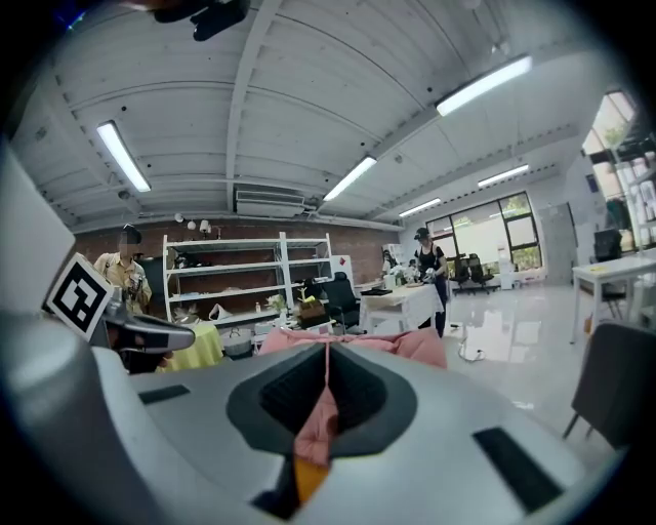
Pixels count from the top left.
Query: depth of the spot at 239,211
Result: The spot at 239,211 sits about 2.61 metres away.
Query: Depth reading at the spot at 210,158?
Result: I'd estimate 1.55 metres.
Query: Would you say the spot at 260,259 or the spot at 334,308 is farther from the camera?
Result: That's the spot at 260,259.
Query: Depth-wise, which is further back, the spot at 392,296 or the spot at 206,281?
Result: The spot at 206,281 is farther.
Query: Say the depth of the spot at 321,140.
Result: I'd estimate 1.74 metres.
